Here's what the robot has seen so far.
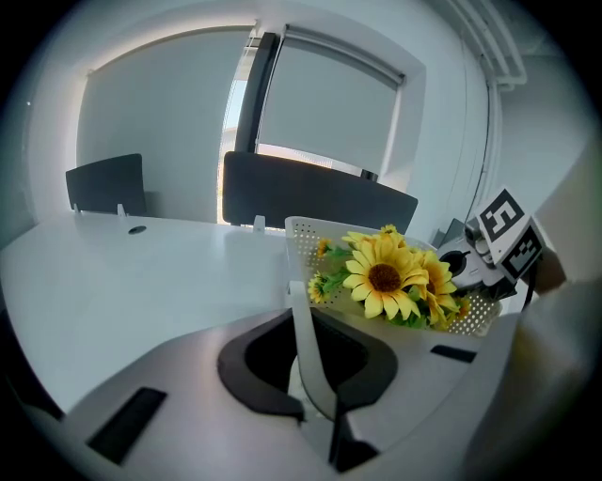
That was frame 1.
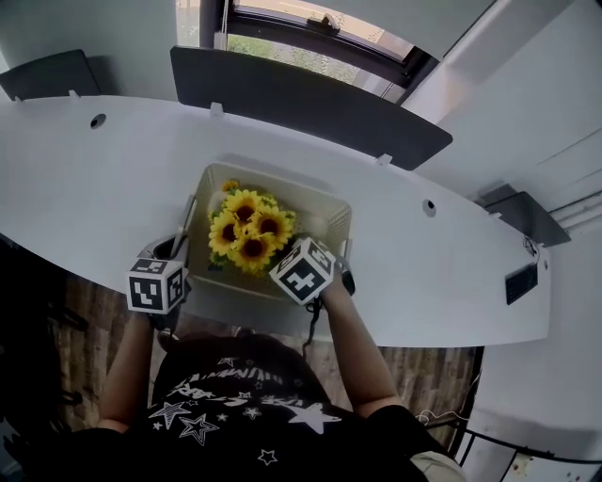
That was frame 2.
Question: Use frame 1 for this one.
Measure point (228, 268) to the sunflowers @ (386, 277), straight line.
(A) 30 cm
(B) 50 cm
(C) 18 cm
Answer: A

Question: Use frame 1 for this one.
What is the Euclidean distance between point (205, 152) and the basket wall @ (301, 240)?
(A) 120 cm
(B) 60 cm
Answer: B

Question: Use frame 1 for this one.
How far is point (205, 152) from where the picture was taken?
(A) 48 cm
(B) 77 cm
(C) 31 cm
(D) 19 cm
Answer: A

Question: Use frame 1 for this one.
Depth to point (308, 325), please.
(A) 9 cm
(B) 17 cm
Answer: A

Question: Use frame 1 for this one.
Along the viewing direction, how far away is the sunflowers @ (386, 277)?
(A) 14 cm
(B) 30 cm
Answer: A

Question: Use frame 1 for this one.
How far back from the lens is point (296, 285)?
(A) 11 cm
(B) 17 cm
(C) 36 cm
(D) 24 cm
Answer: A

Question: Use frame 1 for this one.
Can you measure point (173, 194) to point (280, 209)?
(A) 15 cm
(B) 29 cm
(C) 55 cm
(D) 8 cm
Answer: C

